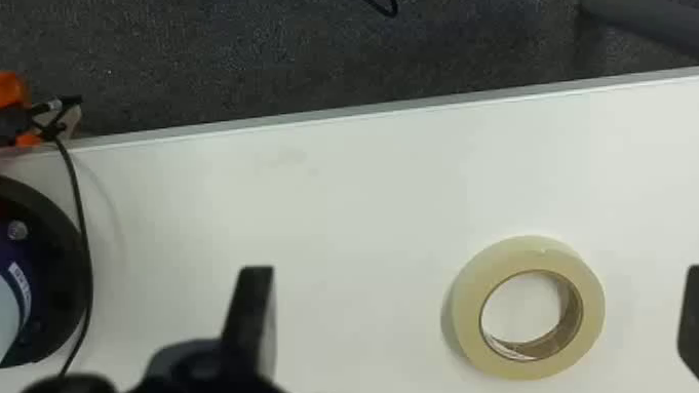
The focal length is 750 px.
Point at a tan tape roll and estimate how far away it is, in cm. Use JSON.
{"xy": [520, 360], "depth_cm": 59.6}
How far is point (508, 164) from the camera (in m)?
0.564
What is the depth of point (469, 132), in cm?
55.4
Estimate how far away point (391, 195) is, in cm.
56.8
